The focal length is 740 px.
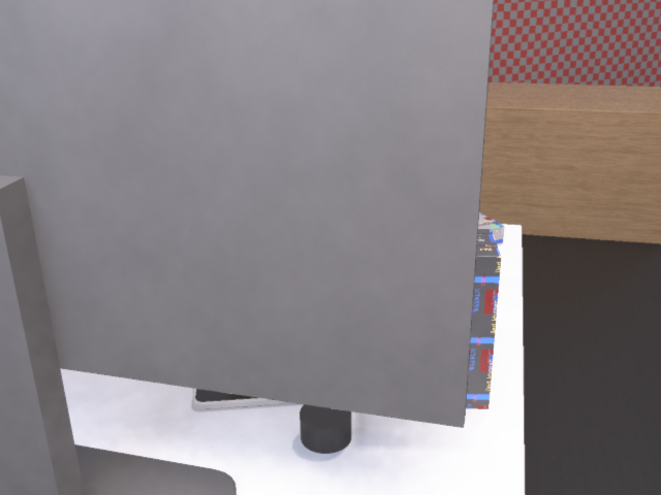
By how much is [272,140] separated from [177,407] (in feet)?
1.277

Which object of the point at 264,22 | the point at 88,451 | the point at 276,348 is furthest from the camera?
the point at 88,451

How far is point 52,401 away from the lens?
18.34 inches

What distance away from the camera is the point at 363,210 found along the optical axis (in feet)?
1.232

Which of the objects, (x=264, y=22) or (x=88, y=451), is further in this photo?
(x=88, y=451)

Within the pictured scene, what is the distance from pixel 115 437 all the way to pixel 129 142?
0.346 m

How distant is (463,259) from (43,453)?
29.5 centimetres

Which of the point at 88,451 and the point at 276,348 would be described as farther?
the point at 88,451

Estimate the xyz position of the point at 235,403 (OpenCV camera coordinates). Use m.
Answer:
(-0.087, 0.144, 0.681)

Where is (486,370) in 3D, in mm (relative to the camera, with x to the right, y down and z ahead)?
(139, 110, 659)

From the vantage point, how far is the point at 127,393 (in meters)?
0.708

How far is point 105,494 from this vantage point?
22.34 inches

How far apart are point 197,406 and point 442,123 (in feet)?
1.406

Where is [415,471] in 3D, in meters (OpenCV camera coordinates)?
(0.069, 0.182, 0.601)

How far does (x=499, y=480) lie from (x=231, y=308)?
0.973ft

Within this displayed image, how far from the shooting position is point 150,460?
1.978 ft

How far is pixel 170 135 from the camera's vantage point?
0.387m

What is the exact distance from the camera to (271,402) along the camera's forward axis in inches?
26.95

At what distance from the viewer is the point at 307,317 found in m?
0.409

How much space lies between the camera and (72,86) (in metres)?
0.390

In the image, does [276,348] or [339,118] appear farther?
[276,348]

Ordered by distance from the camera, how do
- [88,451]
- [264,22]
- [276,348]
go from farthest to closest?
[88,451] > [276,348] > [264,22]

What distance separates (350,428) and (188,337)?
24.1 cm
